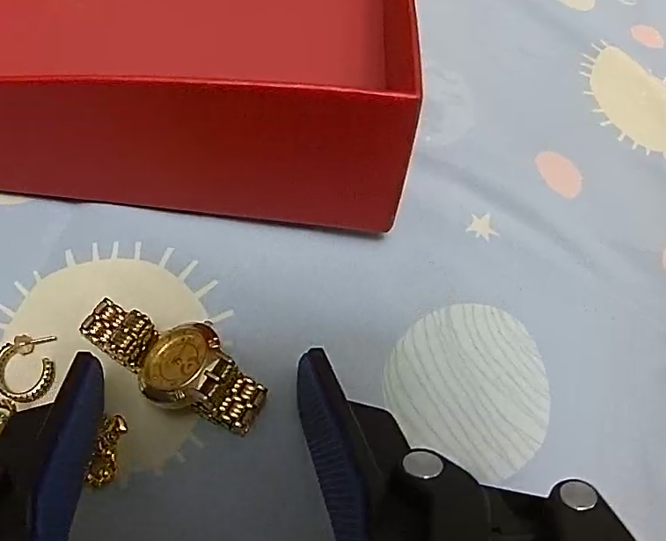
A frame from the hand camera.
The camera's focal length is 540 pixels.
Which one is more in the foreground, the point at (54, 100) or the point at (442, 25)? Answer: The point at (54, 100)
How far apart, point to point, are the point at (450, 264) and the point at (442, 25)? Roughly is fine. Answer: Roughly 11 cm
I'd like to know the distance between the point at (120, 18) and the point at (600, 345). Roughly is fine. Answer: Roughly 22 cm
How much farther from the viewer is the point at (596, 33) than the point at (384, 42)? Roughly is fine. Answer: Roughly 3 cm
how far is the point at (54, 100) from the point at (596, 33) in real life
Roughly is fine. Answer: Roughly 23 cm
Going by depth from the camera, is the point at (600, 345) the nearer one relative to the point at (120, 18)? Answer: Yep
